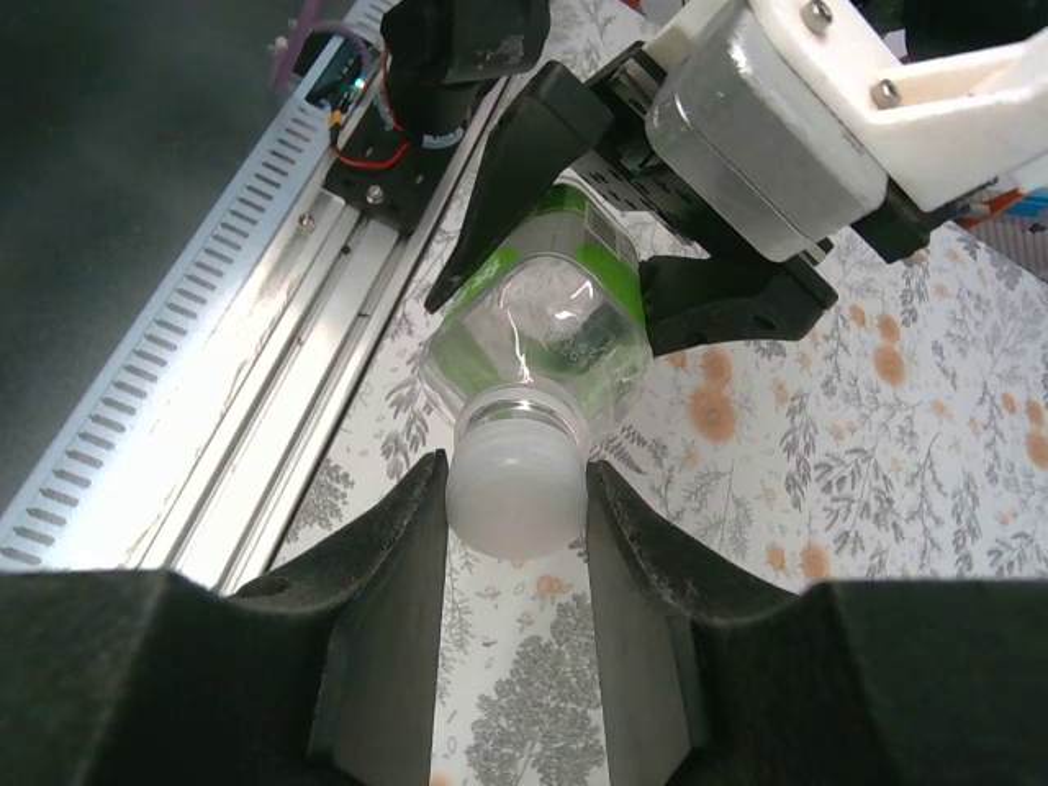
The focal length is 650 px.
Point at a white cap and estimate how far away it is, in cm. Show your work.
Location: (518, 495)
Edges: (516, 420), (516, 559)
Size in the image = 559 - 420 = 139 px
Physical size ≈ 3.1 cm
Depth = focal length · physical size / size in the image = 650 · 3.1 / 139 = 14.5 cm
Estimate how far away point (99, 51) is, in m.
0.419
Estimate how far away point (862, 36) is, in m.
0.120
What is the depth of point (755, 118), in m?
0.111
